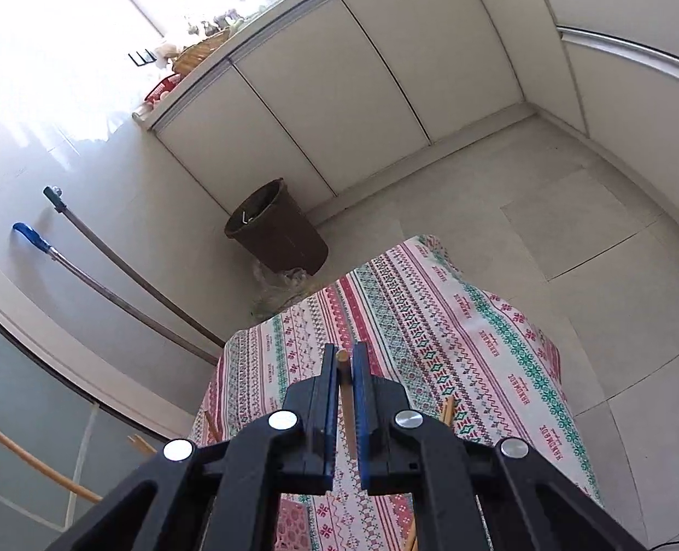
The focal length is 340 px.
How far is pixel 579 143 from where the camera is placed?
0.79m

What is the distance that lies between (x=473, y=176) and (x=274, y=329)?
0.80 m

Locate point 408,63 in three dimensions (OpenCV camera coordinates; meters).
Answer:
(0.214, -0.673, 0.898)

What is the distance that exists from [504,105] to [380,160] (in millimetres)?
508

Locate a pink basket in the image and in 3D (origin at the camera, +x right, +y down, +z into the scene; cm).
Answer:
[292, 529], at (-5.4, 28.4, 29.5)

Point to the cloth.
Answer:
(461,327)

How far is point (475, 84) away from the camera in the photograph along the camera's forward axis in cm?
93.6

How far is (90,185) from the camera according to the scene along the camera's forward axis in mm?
721

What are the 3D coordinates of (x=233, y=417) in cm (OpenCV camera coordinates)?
(-18.0, 24.0, 51.3)

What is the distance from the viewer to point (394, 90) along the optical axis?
3.172 feet

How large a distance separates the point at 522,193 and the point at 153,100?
1305mm

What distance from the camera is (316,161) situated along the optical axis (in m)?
1.14

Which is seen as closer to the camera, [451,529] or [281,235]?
[451,529]

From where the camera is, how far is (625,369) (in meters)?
0.41

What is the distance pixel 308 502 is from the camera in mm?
345

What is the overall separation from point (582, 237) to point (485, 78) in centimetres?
65.0

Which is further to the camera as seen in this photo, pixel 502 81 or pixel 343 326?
pixel 502 81

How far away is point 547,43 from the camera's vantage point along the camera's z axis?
57.7cm

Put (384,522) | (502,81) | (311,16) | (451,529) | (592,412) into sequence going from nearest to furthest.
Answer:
(451,529)
(384,522)
(592,412)
(311,16)
(502,81)
